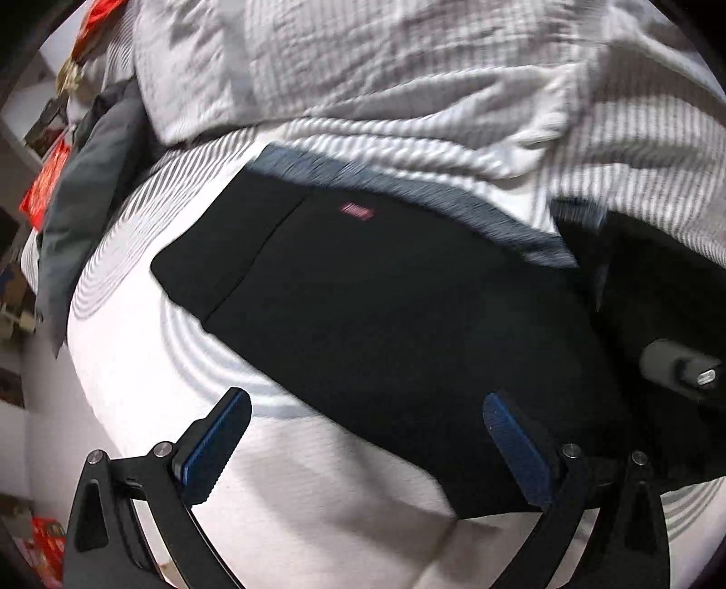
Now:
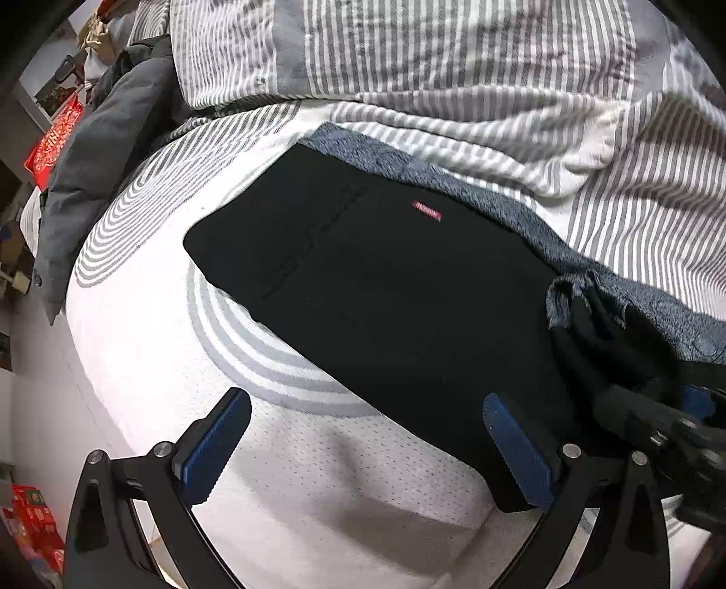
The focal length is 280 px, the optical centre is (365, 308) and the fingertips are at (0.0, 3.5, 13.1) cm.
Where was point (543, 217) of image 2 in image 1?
[496, 200]
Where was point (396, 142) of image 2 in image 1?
[342, 151]
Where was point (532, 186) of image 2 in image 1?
[483, 170]
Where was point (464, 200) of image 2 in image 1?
[392, 194]
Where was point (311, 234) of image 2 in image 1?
[253, 249]
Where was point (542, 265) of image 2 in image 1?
[490, 248]
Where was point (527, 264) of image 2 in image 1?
[470, 249]
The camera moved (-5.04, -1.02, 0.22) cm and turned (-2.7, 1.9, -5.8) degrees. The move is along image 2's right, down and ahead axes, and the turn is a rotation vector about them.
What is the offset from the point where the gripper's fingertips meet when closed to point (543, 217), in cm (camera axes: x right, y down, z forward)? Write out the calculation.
In image 1: (496, 200)
Lens distortion: too large to triangulate
Depth by eye: about 24.3 cm
Right of the camera: about 19.0 cm
Down from the camera: about -9.7 cm
From the fingertips = (right, down, depth) - fingertips = (19.0, -9.7, 24.3) - (0.0, 3.5, 13.1) = (19.0, -13.2, 11.2) cm
Between the fingers? no
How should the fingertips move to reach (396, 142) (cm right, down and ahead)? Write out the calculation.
In image 1: (342, 151)
Lens distortion: too large to triangulate
Depth by eye: about 27.1 cm
Right of the camera: about 3.5 cm
Down from the camera: about -18.5 cm
From the fingertips = (right, down, depth) - fingertips = (3.5, -18.5, 27.1) - (0.0, 3.5, 13.1) = (3.5, -22.0, 14.0) cm
Between the fingers? no
